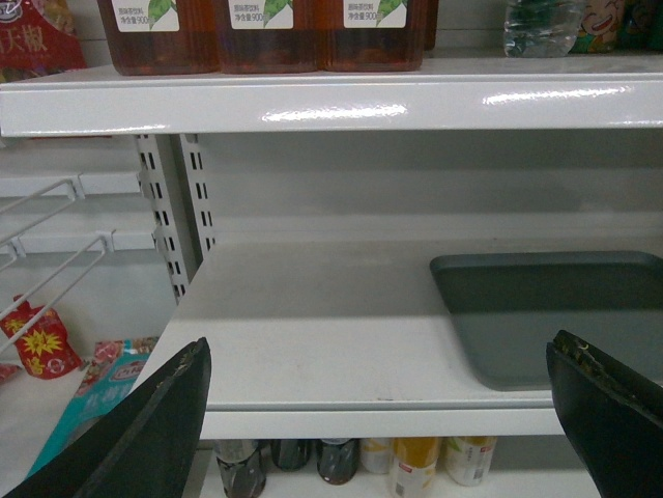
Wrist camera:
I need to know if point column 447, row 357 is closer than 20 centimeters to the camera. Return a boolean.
False

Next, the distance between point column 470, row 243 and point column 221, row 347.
Roughly 413 millimeters

